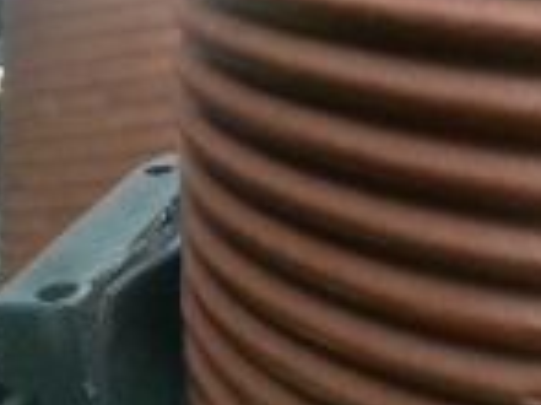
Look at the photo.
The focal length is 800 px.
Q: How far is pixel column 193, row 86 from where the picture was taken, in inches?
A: 2.5 in
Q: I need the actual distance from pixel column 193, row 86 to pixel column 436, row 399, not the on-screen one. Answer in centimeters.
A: 3.0 cm
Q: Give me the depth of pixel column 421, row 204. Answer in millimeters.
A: 49 mm
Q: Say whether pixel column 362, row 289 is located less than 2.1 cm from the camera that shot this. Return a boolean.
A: false
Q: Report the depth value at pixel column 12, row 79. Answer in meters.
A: 0.165 m
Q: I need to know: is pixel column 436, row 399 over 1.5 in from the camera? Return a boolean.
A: true
